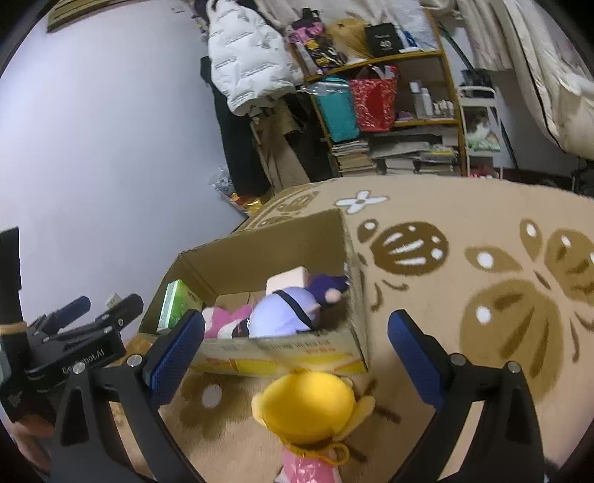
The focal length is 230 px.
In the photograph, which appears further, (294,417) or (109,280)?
(109,280)

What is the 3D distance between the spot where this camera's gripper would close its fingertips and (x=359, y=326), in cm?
7.2

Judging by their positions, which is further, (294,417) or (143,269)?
(143,269)

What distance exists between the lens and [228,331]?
25.7cm

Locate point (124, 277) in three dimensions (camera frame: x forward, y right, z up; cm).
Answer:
(91.8, -87.7, -15.6)

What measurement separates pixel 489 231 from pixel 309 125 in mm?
1152

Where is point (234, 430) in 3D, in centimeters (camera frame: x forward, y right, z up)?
(19.1, -7.1, -20.9)

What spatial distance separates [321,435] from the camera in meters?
0.139

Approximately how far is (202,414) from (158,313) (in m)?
0.144

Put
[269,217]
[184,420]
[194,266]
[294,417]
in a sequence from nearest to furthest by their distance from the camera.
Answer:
[294,417], [184,420], [194,266], [269,217]

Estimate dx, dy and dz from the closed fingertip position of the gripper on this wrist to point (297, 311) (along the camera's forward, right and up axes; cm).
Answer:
(4.7, -0.1, -1.5)

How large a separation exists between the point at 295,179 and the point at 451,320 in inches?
44.51

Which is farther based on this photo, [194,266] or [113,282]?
[113,282]

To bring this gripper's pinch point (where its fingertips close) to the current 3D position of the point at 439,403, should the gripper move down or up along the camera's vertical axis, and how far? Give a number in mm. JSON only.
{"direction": "down", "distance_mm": 17}

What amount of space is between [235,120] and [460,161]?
1132 millimetres

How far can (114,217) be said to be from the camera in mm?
855

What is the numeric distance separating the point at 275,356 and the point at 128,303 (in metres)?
0.131

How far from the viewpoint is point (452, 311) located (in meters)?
0.210

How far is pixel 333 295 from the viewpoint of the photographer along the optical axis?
187 millimetres

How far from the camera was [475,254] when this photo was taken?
245 millimetres

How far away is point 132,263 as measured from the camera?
95.1cm

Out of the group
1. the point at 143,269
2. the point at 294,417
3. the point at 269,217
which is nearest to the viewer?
the point at 294,417

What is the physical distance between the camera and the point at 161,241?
1.069m

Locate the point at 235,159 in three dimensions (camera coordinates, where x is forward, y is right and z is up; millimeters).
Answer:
(1096, -318, 452)

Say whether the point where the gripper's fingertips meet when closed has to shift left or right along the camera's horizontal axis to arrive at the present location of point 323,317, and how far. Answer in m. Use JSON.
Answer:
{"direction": "right", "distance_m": 0.022}

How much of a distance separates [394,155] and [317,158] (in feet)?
1.404

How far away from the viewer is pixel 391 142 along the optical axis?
100.9cm
